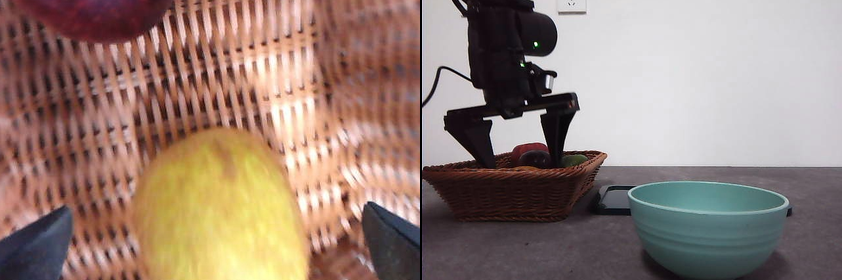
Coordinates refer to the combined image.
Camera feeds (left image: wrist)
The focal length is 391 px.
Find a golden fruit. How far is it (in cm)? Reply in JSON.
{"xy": [221, 228], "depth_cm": 11.9}
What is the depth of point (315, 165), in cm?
17.1
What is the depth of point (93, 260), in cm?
16.8
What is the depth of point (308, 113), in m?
0.17
